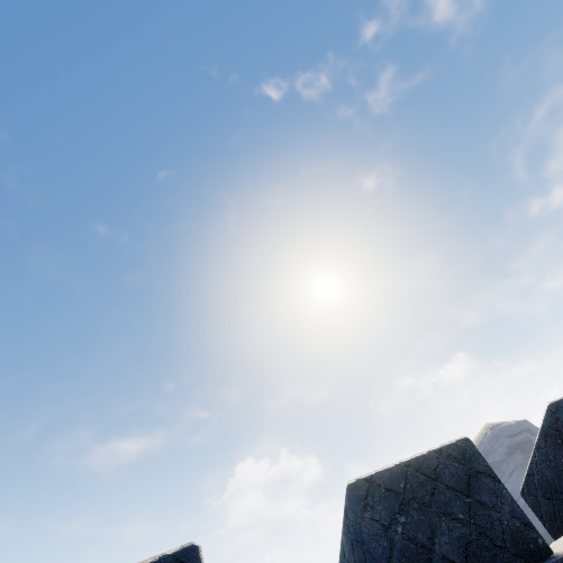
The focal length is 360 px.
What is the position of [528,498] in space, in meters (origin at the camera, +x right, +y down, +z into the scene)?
(2.91, 2.56, 3.99)

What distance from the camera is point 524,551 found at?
2551 millimetres

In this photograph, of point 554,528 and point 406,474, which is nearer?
point 406,474

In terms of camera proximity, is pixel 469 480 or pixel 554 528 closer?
pixel 469 480

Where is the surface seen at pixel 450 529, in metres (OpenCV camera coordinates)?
(1.28, 1.89, 2.59)

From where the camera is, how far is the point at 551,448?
370 centimetres

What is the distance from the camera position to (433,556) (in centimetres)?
244

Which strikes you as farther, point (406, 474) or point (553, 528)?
point (553, 528)

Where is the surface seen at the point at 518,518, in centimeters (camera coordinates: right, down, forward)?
(191, 192, 273)

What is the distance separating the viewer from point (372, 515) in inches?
102

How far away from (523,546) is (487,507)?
32 centimetres

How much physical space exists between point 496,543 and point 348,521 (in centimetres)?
110

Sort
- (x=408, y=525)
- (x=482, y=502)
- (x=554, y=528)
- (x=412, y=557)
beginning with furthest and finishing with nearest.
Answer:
(x=554, y=528) > (x=482, y=502) > (x=408, y=525) > (x=412, y=557)

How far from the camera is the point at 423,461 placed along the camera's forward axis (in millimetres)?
2976

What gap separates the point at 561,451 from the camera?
360 cm

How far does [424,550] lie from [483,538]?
52 cm

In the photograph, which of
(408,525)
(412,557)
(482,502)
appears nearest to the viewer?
(412,557)

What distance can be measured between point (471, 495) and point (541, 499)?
1877mm

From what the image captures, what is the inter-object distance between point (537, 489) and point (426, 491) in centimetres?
218

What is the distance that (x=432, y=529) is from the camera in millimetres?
2576

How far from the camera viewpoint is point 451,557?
2453 mm

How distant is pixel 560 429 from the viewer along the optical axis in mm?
3600

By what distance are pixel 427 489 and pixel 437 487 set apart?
3.9 inches
